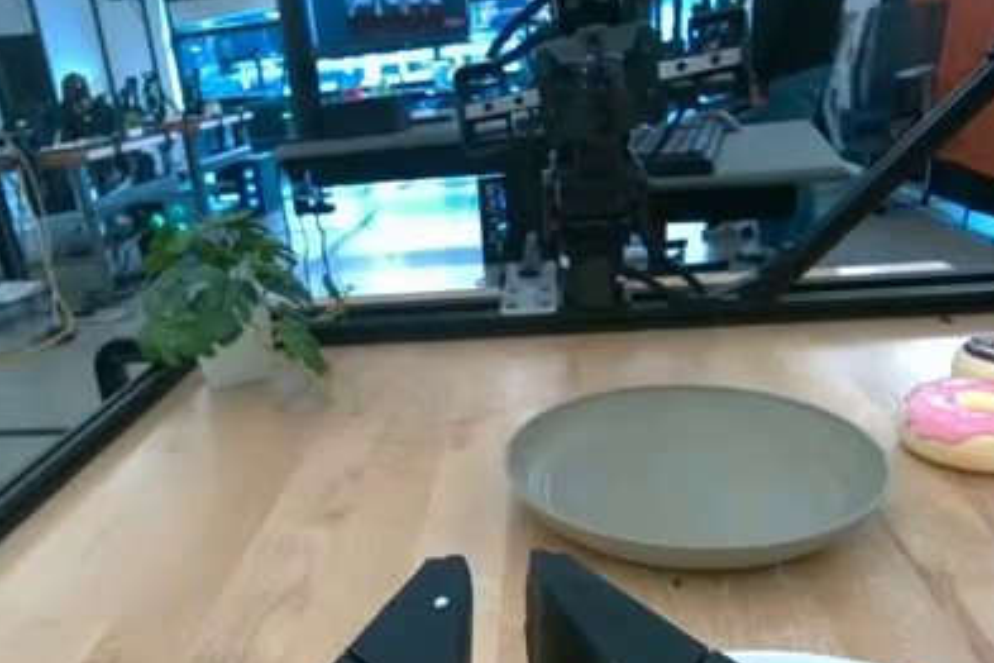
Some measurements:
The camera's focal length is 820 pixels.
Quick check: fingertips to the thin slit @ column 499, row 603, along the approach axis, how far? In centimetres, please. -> 23.4 centimetres.
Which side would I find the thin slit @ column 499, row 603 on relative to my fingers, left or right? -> Right.
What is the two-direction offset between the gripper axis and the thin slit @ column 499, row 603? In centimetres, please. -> Right by 3.0 centimetres; down by 15.0 centimetres.
